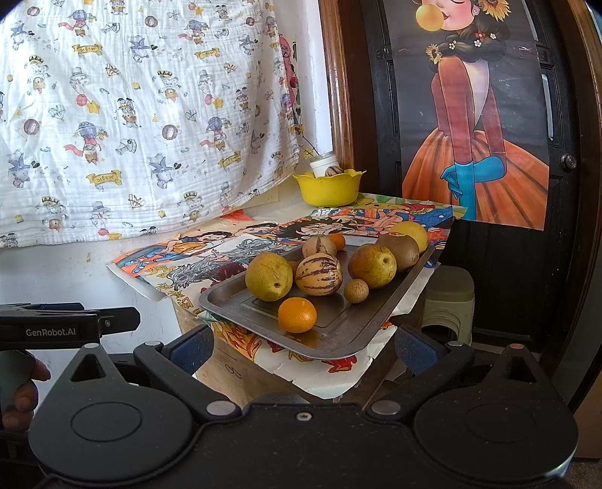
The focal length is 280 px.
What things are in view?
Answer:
Fruit, tray, table, basket, curtain, door, poster, gripper
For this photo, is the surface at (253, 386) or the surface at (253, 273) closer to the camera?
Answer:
surface at (253, 273)
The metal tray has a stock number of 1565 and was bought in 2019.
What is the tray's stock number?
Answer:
1565
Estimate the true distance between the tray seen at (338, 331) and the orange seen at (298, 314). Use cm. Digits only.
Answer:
4.1
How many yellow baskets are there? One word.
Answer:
One
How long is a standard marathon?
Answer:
About 42.2 kilometres
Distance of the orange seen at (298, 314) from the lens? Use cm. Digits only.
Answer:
24.5
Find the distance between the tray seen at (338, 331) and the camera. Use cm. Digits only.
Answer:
25.0
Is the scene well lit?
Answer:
Yes, the scene is lit well enough to see the objects clearly.
